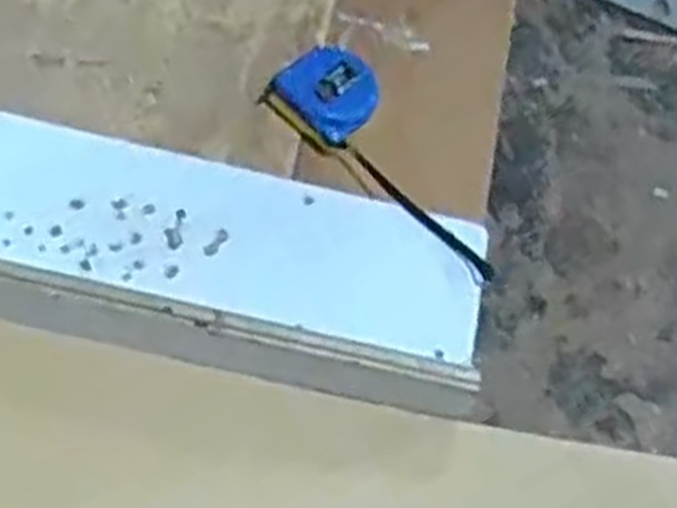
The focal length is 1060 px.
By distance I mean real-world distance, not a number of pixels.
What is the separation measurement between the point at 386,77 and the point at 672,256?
1.13 metres

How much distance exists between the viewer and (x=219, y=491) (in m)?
0.72

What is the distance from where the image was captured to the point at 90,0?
810 mm

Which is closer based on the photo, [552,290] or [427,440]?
[427,440]

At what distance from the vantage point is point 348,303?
2.305 feet

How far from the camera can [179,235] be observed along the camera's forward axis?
0.70 meters

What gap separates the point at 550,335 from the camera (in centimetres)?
171.6

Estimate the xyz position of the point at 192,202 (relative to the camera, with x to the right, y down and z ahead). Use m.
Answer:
(-0.098, -0.034, 0.716)

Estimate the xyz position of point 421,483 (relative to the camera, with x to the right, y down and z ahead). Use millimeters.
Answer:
(54, 152, 696)

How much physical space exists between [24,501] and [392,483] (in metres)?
0.25

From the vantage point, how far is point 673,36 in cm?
204.3

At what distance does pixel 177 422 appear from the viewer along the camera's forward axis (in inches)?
28.41

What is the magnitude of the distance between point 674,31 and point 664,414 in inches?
30.27

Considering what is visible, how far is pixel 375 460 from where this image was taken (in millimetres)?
705

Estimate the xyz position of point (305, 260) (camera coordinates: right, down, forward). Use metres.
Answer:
(-0.023, 0.005, 0.711)

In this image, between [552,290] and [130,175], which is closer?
[130,175]

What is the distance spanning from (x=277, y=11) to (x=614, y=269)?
44.01 inches

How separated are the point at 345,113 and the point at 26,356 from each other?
0.918 feet

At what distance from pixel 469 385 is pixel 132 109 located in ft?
1.04

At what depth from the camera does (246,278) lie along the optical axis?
69.6 centimetres
